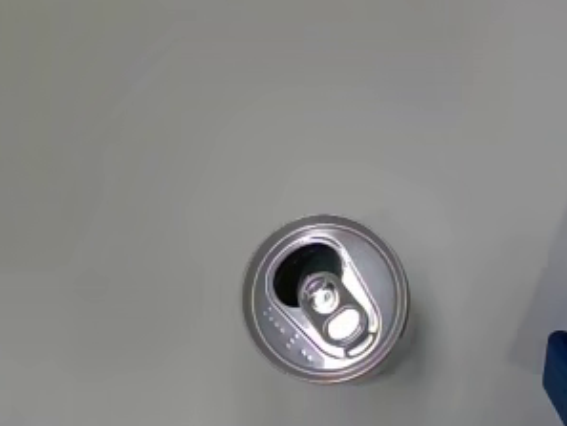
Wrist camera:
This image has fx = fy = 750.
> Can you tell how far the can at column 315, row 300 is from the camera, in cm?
23
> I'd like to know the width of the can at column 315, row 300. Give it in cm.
5
